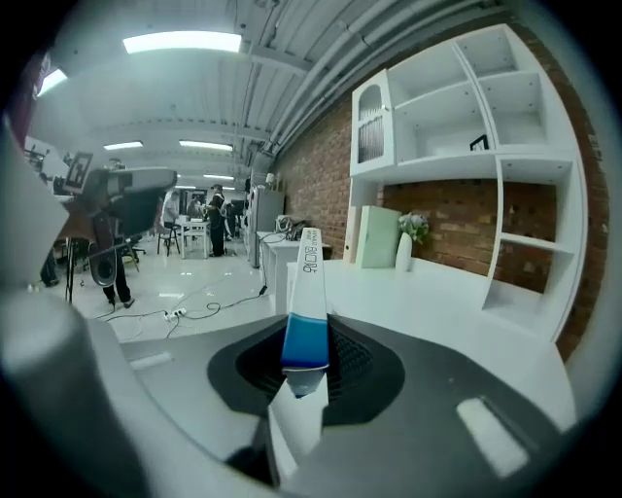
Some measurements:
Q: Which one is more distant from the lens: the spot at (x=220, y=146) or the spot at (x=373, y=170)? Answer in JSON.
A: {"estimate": "spot at (x=220, y=146)"}
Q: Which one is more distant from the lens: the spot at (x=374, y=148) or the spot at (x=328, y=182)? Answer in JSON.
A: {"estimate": "spot at (x=328, y=182)"}
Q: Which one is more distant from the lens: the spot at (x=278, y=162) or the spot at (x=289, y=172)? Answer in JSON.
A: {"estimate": "spot at (x=278, y=162)"}
